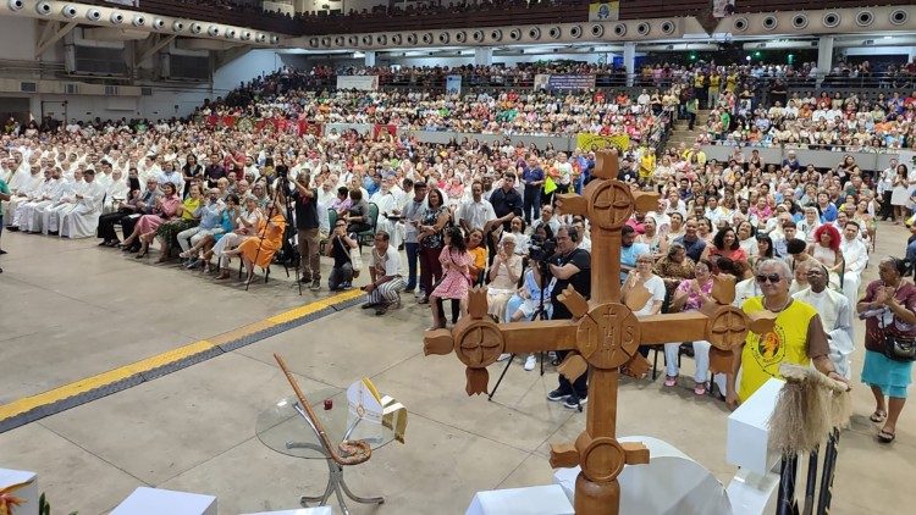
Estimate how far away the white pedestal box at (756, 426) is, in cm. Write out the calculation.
Endpoints: (770, 378), (764, 474)
Physical size ≈ 35.7 cm
Apparent size = sqrt((770 - 764)^2 + (474 - 378)^2) = 96 px
Focal length ≈ 690 px
Depth = focal length * physical size / apparent size = 690 * 35.7 / 96 = 256.6 cm
